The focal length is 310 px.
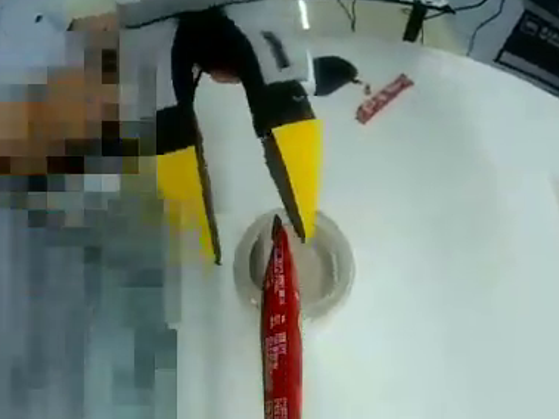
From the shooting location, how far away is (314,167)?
0.415 ft

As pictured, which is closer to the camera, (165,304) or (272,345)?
(272,345)

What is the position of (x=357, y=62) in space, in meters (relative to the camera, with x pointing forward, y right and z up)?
(0.486, 0.128, 0.261)

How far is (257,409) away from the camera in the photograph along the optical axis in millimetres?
272

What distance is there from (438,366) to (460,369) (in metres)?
0.033

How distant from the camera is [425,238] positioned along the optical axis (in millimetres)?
354

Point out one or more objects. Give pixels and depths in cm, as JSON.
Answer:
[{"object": "torn red strip", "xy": [382, 99], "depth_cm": 44.7}, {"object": "cup", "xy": [319, 273], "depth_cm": 17.0}, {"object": "coffee pouch", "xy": [280, 350], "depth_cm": 11.0}, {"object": "white table", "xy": [474, 292], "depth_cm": 32.5}]

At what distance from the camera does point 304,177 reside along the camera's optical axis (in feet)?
0.413

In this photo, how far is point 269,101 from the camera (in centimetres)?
13.2

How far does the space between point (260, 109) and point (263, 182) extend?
0.821 ft

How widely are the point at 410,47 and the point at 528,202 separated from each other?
360 mm

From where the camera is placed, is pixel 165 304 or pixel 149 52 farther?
pixel 165 304

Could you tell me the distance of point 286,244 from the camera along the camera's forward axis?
0.140 meters

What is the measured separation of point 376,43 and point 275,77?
0.504 metres

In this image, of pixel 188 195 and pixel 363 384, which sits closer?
pixel 188 195

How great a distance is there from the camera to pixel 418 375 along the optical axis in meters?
0.285

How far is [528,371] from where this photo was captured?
0.914ft

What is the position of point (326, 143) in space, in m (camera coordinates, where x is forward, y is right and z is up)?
(0.408, 0.061, 0.089)
